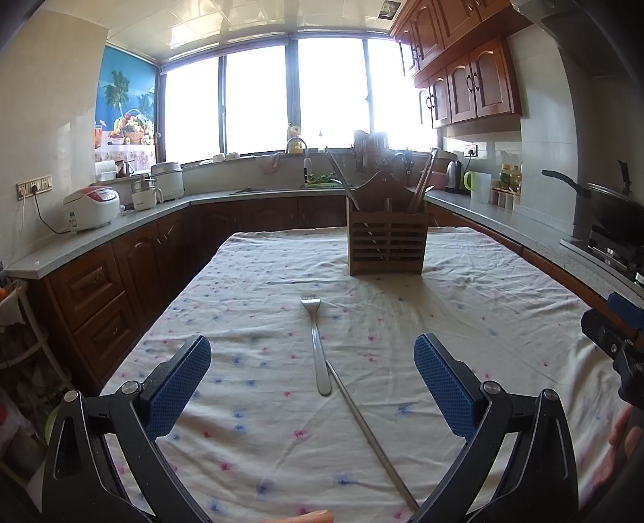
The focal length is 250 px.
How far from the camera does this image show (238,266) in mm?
502

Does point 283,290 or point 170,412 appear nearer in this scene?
point 170,412

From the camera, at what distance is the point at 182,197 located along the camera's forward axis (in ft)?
5.72

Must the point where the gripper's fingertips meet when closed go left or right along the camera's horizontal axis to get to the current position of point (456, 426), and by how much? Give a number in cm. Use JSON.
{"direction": "right", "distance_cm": 5.0}

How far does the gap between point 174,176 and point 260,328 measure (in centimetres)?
178.5

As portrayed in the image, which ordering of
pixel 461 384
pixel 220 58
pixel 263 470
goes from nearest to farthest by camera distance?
pixel 461 384 < pixel 263 470 < pixel 220 58

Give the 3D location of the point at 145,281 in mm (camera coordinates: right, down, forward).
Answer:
(-805, 84, 1023)

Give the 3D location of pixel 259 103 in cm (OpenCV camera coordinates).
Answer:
(-44.8, -143.1, 184.5)

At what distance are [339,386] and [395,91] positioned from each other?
2.35 meters

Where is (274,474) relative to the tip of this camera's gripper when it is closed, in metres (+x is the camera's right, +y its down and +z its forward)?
(-0.025, 0.119, 0.001)

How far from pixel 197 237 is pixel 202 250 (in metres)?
0.09

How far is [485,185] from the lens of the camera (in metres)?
1.02

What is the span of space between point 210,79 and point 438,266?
8.091 feet

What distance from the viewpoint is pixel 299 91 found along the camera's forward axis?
178.7 cm

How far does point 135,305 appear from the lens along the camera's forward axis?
93.2cm

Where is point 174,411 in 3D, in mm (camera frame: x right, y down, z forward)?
(-49, 53, 68)

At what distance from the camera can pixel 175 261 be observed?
1.31 meters

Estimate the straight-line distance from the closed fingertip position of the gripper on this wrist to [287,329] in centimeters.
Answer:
18.2

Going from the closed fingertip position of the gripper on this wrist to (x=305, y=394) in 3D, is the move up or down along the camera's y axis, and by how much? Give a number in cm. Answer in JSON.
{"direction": "down", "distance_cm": 8.6}

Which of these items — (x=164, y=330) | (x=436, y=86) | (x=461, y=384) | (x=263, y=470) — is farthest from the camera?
(x=436, y=86)

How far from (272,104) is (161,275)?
168.5cm

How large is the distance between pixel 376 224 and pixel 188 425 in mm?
392

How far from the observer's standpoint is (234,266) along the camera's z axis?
0.50 m

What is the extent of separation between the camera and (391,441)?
153 mm

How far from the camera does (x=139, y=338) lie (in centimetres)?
92.7

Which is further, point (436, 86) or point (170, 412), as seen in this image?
point (436, 86)
